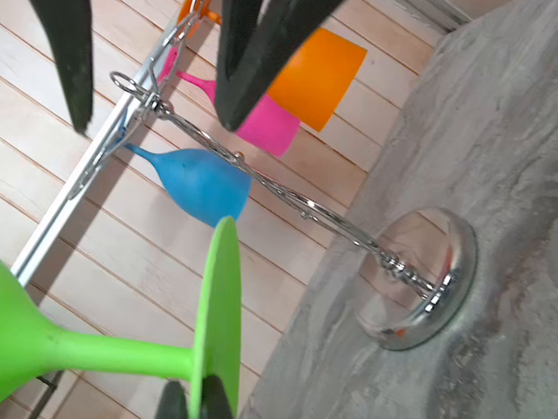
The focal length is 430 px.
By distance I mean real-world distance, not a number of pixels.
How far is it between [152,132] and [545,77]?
500mm

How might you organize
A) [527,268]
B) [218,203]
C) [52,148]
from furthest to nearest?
[52,148], [218,203], [527,268]

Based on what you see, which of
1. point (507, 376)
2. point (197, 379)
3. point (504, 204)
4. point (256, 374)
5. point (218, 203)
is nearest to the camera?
point (197, 379)

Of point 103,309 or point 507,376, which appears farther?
point 103,309

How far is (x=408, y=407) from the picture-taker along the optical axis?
1.383ft

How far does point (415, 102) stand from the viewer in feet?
2.352

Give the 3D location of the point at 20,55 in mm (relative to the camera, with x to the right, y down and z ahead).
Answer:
(-409, -226, 601)

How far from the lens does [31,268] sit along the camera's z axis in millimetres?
569

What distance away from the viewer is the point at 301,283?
73.2 centimetres

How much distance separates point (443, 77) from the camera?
68.4cm

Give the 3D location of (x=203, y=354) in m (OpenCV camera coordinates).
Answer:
(-0.016, 0.027, 0.091)

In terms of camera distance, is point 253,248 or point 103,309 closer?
point 103,309

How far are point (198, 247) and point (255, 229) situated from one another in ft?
0.313

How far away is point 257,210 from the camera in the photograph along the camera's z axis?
0.714 meters

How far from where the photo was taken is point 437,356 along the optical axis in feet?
1.392

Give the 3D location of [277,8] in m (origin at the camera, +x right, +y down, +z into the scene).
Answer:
(-0.001, -0.042, 0.093)

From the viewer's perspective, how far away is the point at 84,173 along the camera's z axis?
0.594 meters

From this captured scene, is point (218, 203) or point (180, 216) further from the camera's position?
point (180, 216)

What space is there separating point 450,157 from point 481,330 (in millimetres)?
224

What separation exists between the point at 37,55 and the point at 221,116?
636 millimetres

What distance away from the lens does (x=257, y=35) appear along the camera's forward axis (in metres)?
0.103

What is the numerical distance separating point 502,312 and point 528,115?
0.203 m

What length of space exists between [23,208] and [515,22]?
0.717 m
